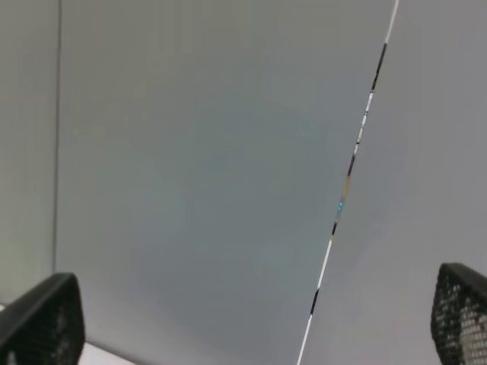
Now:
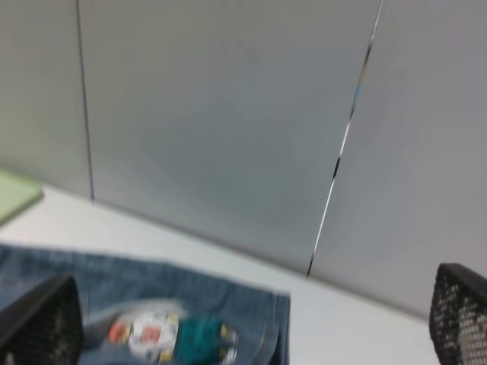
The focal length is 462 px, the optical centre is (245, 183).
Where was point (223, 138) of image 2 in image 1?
[191, 276]
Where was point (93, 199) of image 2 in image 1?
hidden
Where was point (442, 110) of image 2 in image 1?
[409, 262]
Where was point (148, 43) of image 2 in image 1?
[121, 182]
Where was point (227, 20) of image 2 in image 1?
[200, 165]
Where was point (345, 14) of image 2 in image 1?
[312, 168]
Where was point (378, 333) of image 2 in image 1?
out of view
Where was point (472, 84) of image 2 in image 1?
[437, 238]
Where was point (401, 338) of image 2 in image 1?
out of view
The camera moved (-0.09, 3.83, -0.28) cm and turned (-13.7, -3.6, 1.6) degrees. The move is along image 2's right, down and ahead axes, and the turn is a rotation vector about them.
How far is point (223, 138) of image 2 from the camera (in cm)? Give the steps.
In image 1: (191, 276)
Lens distortion: small
Without the rotation = (191, 276) rotated by (13.7, 3.6, -1.6) degrees = (222, 165)
Parallax in y = 165 - 138 = 27 px
Pixels from centre = 165 - 183 = -18 px
Depth = (focal length · move down - pixels from centre · move ahead) / parallax = (462 · 3.83 - (-18) · (-0.28)) / 27 = (1769.46 - 5.04) / 27 = 1764.42 / 27 = 65.3 cm
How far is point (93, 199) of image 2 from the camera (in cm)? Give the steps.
In image 1: hidden, so can't triangulate
Depth by eye ≈ 80.7 cm
